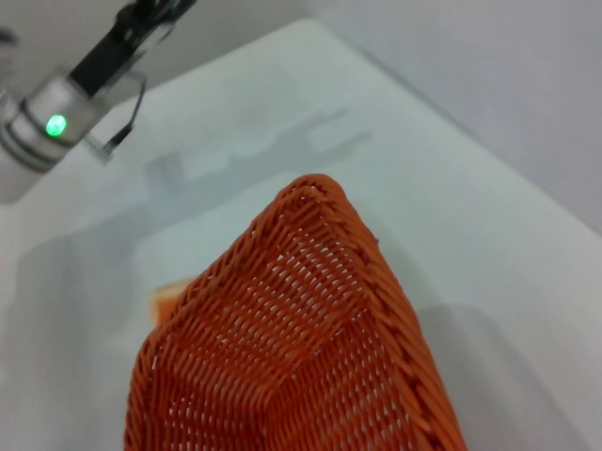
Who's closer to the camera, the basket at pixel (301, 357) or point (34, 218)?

The basket at pixel (301, 357) is closer to the camera.

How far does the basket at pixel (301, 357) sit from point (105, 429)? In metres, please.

The distance is about 0.173 metres.

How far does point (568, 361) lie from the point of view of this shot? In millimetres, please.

Maybe 398 millimetres.

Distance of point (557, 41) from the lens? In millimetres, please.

Around 393 millimetres.

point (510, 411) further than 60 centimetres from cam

no

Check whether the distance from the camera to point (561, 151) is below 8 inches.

no

